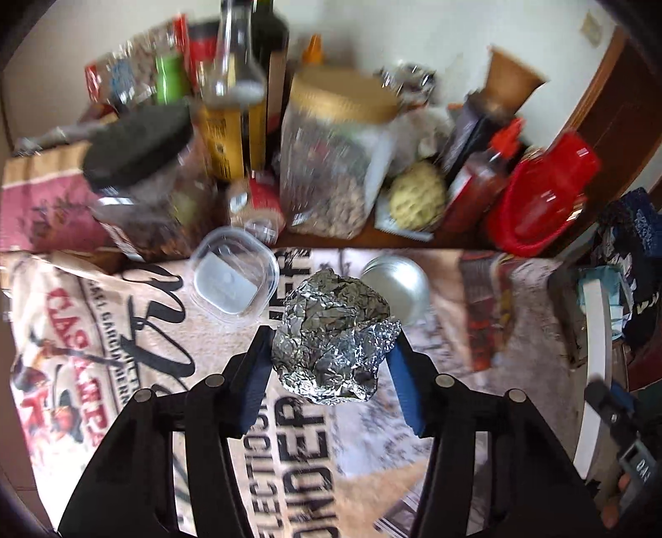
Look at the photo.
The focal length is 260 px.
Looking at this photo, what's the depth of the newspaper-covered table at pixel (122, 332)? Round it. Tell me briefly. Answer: Maybe 18 cm.
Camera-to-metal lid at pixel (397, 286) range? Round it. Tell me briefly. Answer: Somewhere near 24 cm.
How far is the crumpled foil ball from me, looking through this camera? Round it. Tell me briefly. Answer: It's about 9 cm away.
